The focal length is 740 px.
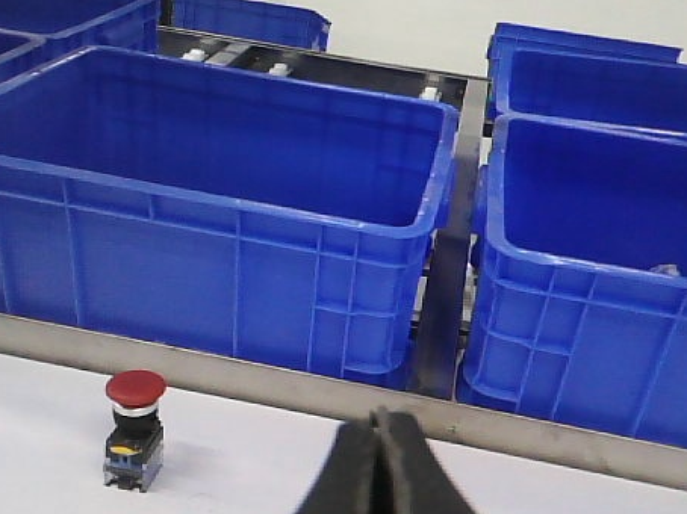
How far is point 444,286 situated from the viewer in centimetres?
75.2

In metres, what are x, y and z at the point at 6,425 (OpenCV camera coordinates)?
(-0.251, 0.126, 0.567)

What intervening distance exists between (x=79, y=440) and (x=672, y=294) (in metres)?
0.44

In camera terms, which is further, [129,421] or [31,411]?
[31,411]

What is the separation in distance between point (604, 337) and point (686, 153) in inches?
12.54

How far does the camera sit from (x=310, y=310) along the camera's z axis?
0.60 meters

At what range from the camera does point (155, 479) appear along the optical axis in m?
0.53

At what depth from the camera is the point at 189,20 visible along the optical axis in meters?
2.26

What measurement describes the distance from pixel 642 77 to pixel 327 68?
0.63 m

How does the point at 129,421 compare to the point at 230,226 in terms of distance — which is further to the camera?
the point at 230,226

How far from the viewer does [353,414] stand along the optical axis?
620mm

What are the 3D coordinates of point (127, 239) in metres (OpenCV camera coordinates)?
(-0.171, -0.014, 0.600)

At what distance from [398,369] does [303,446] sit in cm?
10.3

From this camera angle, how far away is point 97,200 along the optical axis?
1.921 ft

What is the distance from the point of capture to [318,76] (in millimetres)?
1471

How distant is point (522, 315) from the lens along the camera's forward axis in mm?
556

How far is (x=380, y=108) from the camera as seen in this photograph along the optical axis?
0.82 metres

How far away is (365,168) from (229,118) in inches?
6.53

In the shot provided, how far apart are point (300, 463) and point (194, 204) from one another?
0.693 feet

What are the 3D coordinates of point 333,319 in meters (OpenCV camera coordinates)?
(-0.008, 0.050, 0.596)

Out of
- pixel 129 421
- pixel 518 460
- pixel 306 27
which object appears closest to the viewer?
pixel 129 421

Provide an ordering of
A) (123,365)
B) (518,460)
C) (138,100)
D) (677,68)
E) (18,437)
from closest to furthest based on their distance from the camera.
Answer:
(18,437) → (518,460) → (123,365) → (138,100) → (677,68)
